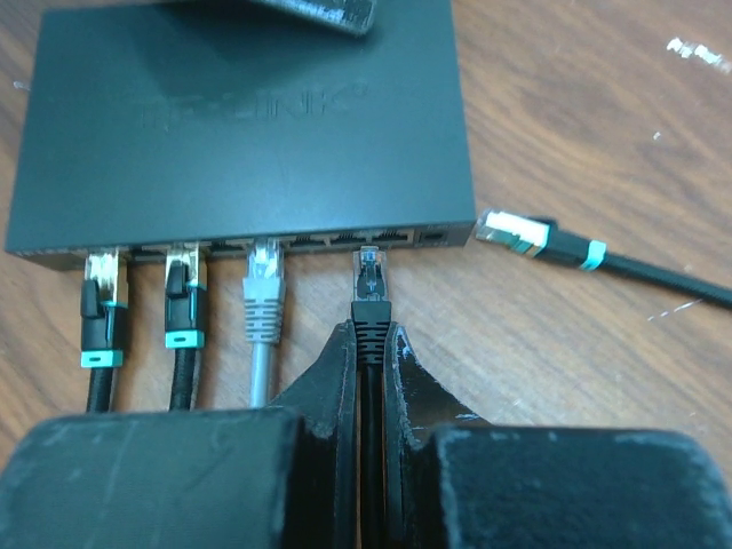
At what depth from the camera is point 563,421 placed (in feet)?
0.499

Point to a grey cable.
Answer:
(263, 303)

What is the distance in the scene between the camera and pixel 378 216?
0.483ft

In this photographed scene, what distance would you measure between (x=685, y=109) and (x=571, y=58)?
1.96 inches

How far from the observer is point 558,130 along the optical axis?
0.179 metres

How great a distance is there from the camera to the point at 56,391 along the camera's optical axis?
0.161 meters

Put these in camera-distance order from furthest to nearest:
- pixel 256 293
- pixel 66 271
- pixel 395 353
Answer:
pixel 66 271
pixel 256 293
pixel 395 353

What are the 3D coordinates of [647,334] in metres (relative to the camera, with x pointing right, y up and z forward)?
(0.097, -0.019, 0.158)

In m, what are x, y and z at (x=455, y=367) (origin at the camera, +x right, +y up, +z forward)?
(0.028, -0.030, 0.158)

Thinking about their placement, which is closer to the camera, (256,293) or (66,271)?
(256,293)

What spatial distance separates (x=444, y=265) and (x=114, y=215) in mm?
116

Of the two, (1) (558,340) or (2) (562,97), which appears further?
(2) (562,97)

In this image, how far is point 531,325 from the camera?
16.1cm

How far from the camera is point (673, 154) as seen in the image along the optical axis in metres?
0.175

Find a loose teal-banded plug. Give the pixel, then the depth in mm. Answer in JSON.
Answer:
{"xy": [520, 236], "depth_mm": 155}

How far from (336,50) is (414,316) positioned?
10.0 cm

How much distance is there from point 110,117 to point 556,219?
6.62 inches

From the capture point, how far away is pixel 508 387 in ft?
0.510

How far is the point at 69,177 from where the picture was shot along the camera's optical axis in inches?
6.11
